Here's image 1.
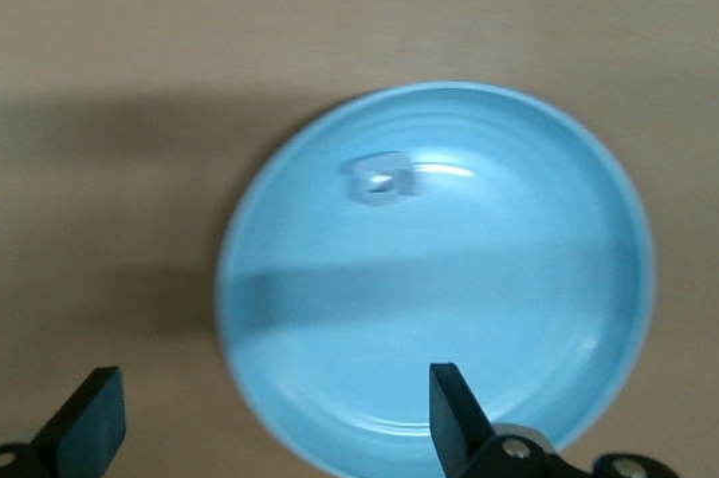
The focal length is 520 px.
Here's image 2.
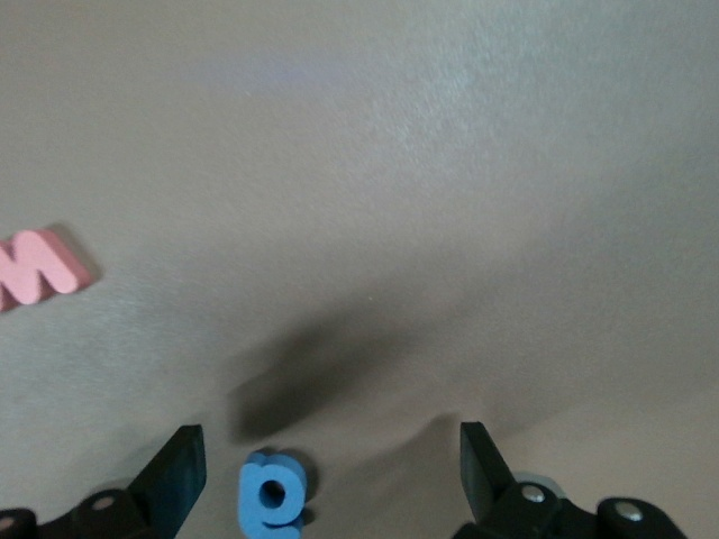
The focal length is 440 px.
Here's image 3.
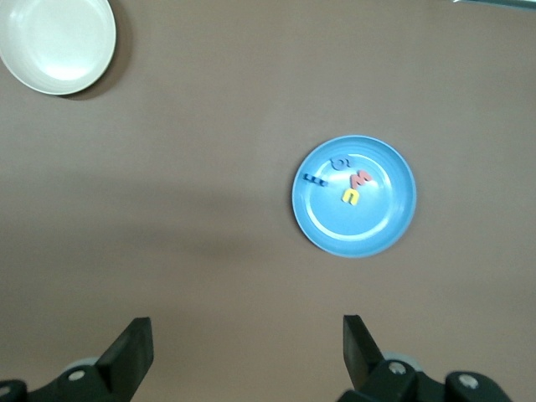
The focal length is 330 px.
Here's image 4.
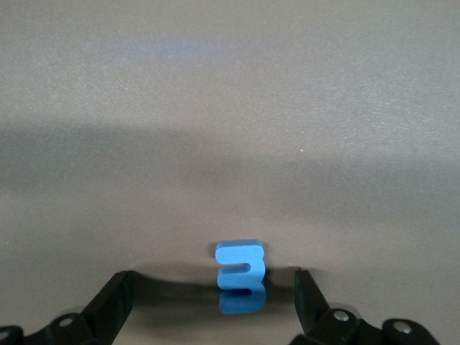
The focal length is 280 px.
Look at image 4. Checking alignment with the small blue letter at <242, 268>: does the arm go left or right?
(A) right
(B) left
(A) right

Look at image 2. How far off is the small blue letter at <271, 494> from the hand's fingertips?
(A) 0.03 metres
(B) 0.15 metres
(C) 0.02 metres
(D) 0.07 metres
(A) 0.03 metres

